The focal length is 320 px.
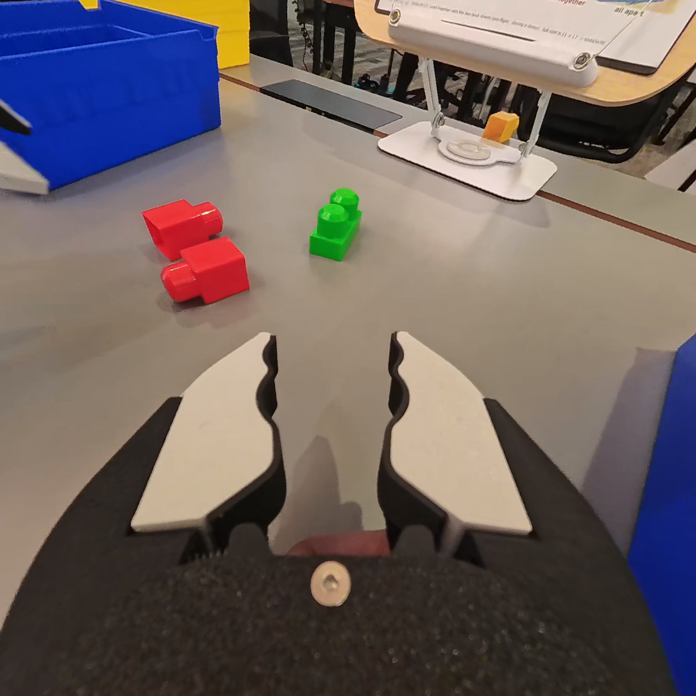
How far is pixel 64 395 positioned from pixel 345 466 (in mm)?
176

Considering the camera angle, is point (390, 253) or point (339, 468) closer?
point (339, 468)

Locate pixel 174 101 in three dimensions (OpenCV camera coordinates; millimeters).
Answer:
(-210, -295, 394)

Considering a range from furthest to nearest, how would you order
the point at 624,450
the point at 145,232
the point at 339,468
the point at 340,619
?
the point at 145,232 > the point at 624,450 > the point at 339,468 > the point at 340,619

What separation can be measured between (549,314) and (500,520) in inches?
10.72

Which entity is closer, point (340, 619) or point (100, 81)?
point (340, 619)

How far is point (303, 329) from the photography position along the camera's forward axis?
245 millimetres

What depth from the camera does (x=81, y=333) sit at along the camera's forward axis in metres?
0.22

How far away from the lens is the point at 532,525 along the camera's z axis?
2.41 inches

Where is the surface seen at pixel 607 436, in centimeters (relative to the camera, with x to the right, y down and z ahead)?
(16.6, 5.8, 21.5)

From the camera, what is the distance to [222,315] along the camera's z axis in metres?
0.24

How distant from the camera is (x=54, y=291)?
24.1 cm

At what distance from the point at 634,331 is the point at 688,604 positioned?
225 mm

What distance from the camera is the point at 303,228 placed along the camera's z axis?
1.086 ft

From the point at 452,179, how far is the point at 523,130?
1.45 meters

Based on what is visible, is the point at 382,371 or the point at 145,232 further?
the point at 145,232

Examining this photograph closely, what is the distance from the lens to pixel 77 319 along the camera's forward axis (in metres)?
0.23

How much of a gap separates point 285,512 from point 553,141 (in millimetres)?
1974

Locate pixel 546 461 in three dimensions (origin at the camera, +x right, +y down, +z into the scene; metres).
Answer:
(0.045, 0.026, 0.074)

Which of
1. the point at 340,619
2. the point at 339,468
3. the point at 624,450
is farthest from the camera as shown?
the point at 624,450

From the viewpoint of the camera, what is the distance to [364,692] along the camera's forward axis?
3.8 cm

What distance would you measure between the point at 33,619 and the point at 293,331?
8.04 inches

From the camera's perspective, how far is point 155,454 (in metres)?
0.07
